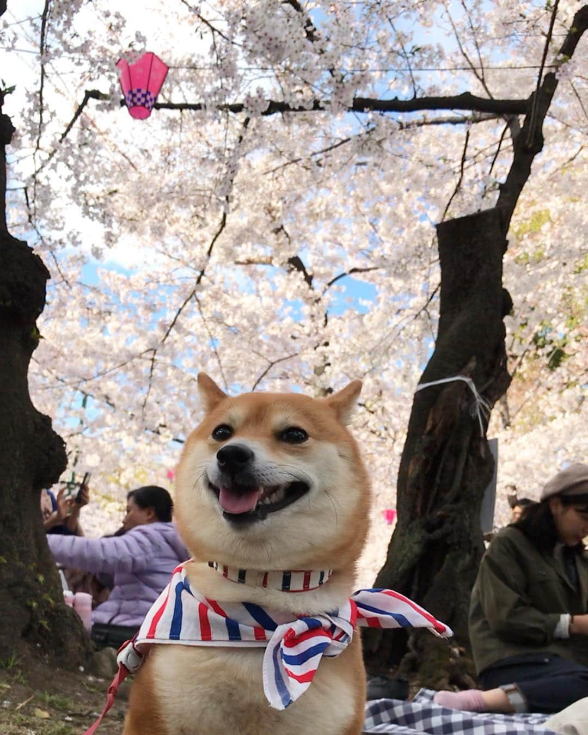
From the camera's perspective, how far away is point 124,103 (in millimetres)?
6758

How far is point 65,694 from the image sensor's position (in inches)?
146

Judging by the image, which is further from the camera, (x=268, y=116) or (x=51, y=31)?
(x=268, y=116)

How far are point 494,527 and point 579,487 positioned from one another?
375 inches

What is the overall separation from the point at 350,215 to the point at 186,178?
15.9 feet

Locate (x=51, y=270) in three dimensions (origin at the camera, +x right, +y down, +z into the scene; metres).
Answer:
(-3.88, -1.55, 11.08)

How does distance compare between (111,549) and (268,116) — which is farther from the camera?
(268,116)

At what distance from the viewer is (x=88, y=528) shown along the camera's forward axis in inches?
634

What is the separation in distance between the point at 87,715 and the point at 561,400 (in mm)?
12695

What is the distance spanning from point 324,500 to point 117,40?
6.40 metres

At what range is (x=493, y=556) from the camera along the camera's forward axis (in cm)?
400

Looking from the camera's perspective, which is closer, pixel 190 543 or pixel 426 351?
pixel 190 543

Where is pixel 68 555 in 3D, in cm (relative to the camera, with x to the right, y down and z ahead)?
(-152, 127, 467)

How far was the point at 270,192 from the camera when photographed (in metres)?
12.0

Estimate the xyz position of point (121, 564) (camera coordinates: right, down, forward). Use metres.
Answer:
(-1.14, 1.30, 4.56)

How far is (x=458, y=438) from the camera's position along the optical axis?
5.38 metres

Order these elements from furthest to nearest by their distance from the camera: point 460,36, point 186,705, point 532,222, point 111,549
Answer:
point 532,222 > point 460,36 > point 111,549 > point 186,705

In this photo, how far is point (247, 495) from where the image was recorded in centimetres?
184

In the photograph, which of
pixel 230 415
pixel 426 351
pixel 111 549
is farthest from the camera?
pixel 426 351

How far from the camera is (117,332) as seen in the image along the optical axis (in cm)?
1408

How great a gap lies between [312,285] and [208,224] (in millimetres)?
3235

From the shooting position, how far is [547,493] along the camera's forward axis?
4.06m

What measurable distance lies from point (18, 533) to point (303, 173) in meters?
7.72
